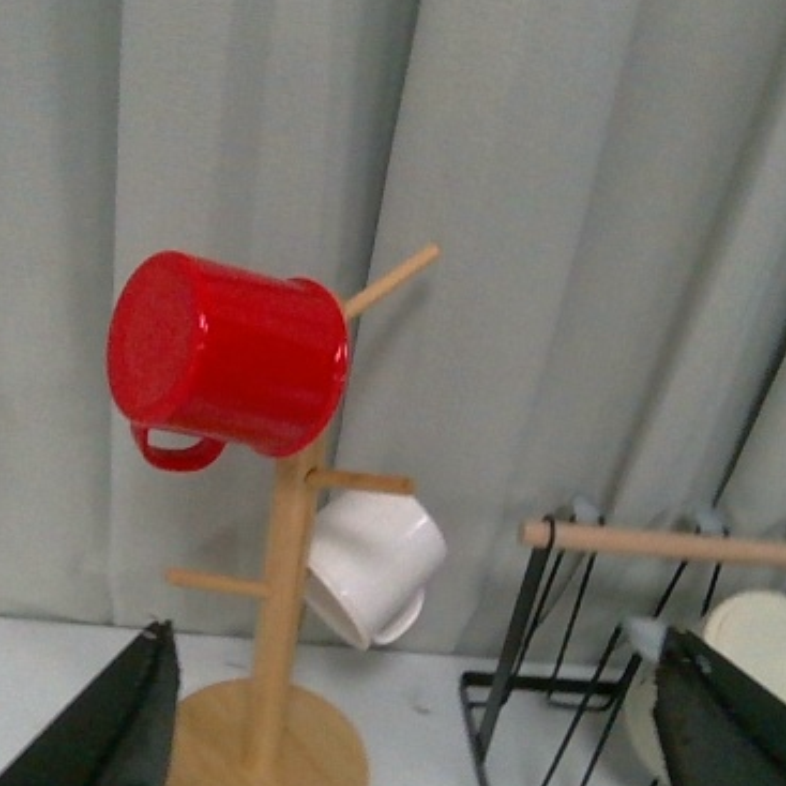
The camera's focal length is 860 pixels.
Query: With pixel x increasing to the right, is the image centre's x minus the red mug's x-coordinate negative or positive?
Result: positive
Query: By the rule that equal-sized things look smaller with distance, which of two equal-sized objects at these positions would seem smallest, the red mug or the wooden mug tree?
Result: the wooden mug tree
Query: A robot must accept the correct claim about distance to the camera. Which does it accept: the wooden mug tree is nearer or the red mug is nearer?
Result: the red mug is nearer
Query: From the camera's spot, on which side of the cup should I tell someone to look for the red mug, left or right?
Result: left
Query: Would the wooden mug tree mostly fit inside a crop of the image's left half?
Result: yes
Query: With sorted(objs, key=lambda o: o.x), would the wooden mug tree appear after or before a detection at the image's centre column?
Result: before
